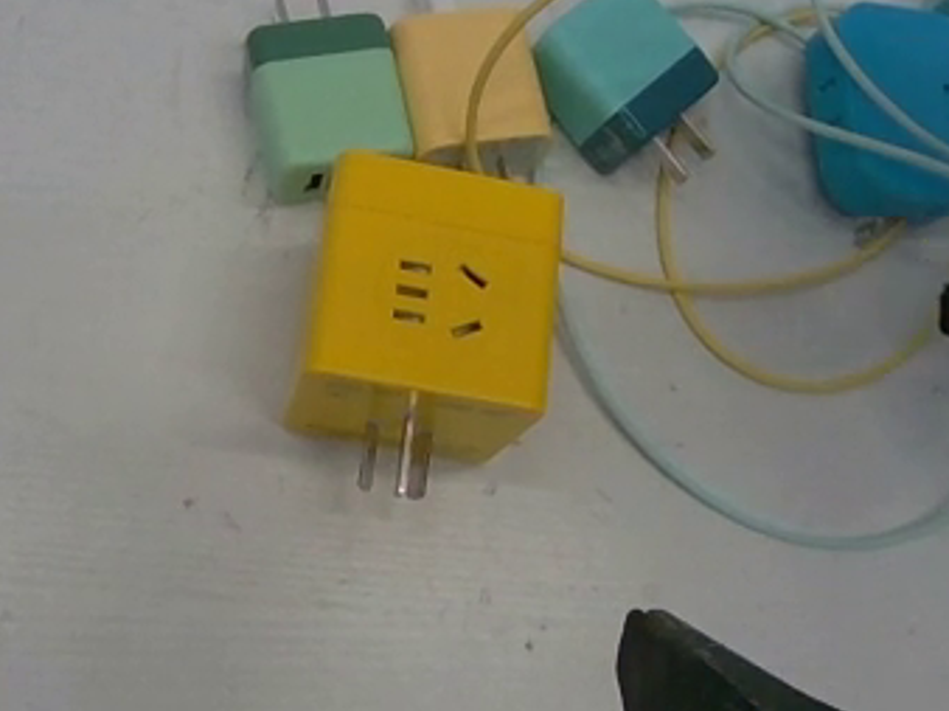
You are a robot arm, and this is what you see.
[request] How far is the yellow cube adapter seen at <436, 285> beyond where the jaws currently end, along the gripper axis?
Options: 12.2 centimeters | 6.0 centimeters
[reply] 12.2 centimeters
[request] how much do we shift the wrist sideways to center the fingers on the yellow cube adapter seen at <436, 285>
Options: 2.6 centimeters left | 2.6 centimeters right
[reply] 2.6 centimeters right
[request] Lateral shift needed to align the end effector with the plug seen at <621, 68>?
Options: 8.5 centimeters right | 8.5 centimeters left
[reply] 8.5 centimeters right
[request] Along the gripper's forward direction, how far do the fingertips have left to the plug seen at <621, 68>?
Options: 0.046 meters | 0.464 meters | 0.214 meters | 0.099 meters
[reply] 0.214 meters
